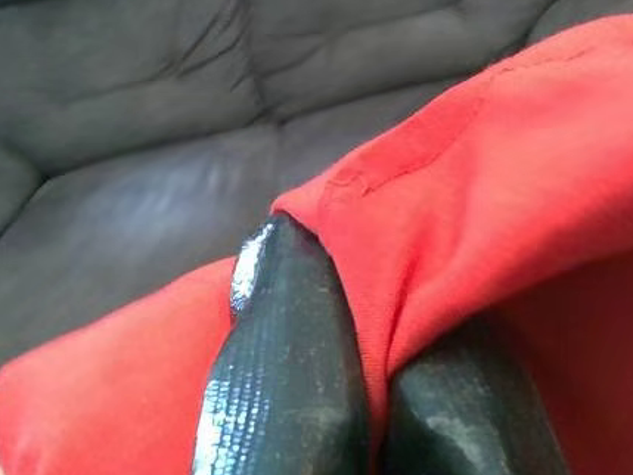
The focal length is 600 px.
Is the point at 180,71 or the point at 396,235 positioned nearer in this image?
the point at 396,235

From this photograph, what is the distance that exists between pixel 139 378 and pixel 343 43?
96.5 cm

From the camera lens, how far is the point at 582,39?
3.56 inches

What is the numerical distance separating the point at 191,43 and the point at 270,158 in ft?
0.878

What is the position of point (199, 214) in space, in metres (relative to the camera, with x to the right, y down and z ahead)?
(-0.169, -0.035, 0.851)

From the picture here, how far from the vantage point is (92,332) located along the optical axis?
4.41 inches

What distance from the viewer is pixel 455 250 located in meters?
0.061

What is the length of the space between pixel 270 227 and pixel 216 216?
77.2 centimetres

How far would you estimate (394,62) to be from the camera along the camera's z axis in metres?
0.987

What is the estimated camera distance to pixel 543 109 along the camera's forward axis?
0.070 metres

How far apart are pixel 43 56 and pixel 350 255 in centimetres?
109.2

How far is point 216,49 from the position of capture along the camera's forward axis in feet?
3.312

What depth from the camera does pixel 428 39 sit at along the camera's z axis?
0.976 m

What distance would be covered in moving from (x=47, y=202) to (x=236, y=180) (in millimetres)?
337

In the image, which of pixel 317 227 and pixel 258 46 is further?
pixel 258 46

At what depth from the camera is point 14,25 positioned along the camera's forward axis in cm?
99.0

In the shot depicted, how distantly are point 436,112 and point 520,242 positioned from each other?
28mm

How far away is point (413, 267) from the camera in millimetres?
62

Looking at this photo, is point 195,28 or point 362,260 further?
point 195,28

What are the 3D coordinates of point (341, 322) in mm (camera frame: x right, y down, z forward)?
(2, 8, 60)

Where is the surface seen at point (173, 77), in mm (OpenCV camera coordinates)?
(-251, -280, 1012)
